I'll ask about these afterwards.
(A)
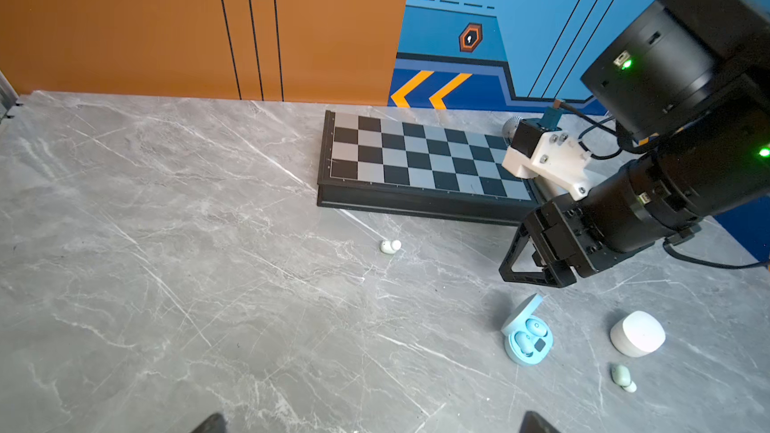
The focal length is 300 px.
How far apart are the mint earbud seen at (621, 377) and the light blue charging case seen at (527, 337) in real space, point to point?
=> Approximately 11.5 cm.
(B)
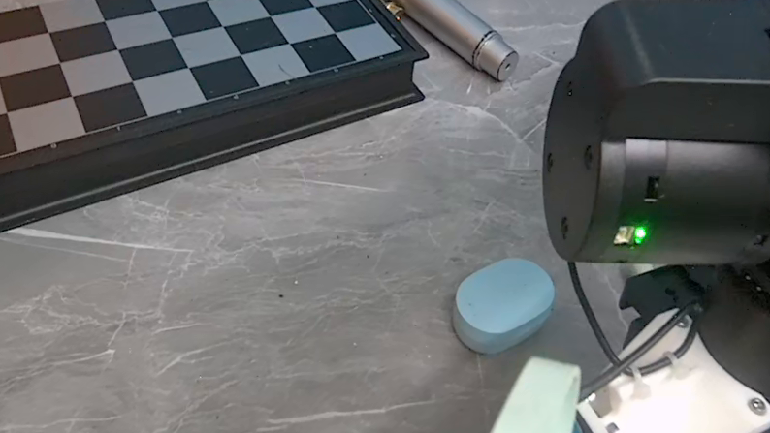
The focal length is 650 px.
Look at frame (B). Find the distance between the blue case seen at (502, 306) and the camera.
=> Looks like 35.4 cm.
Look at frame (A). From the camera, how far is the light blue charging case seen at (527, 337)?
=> Estimated at 31.9 cm.
